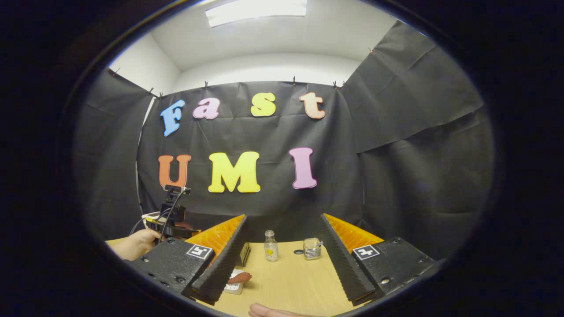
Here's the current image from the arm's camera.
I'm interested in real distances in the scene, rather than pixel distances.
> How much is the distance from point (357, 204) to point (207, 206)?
Approx. 1037 mm.
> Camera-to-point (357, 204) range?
Approx. 880 mm.
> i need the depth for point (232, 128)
Approx. 979 mm.
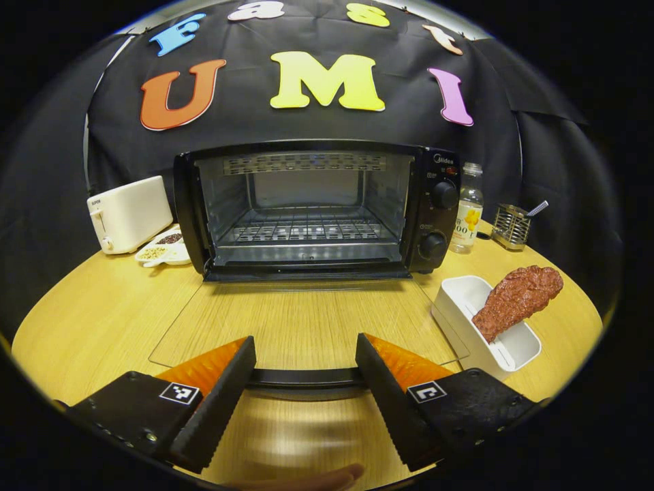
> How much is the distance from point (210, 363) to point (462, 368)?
Approx. 206 mm.
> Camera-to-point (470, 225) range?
Approx. 330 mm.
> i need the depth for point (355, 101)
Approx. 491 mm.
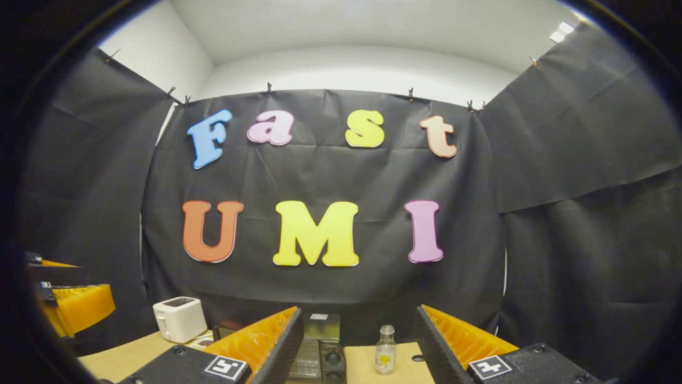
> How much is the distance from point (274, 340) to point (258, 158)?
Approx. 1051 mm.
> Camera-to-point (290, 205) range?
Approx. 969 mm.
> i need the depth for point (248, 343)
Approx. 83 mm.
